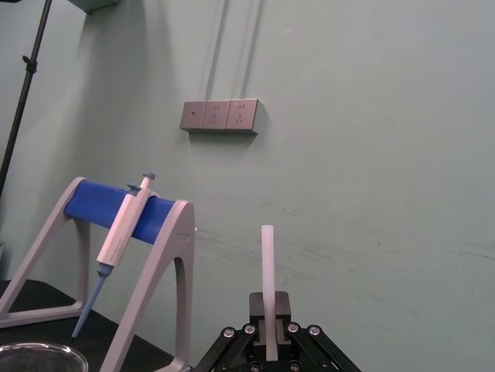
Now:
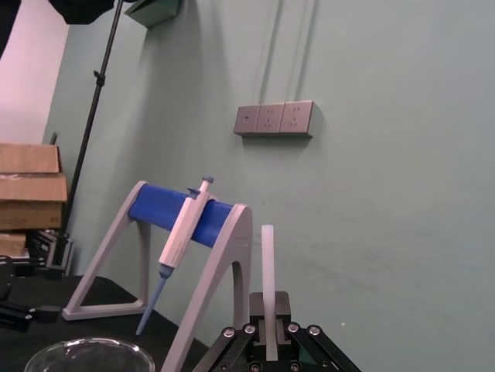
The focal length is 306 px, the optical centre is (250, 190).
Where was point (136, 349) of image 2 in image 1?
[67, 350]
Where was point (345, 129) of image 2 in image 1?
[287, 128]
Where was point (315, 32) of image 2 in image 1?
[260, 32]
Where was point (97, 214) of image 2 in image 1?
[30, 212]
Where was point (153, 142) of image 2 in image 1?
[94, 135]
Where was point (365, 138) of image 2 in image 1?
[306, 136]
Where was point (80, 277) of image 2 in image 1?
[9, 281]
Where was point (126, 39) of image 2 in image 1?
[62, 23]
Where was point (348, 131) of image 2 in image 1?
[290, 129]
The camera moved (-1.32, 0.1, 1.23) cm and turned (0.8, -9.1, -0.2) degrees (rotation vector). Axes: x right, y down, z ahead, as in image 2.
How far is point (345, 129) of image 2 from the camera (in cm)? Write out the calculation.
Same point in image 1: (287, 128)
Lens distortion: small
Corrected for the turn = (287, 128) rotated by (-0.8, 9.1, 0.2) degrees = (338, 131)
Disparity in x = 338 − 345 = -7 px, too small to triangulate
Estimated depth ≈ 75.4 cm
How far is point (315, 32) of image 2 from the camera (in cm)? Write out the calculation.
Same point in image 1: (260, 32)
Lens distortion: small
Corrected for the turn = (260, 32) rotated by (-0.8, 9.1, 0.2) degrees = (310, 35)
Disparity in x = 310 − 315 = -5 px, too small to triangulate
Estimated depth ≈ 86.0 cm
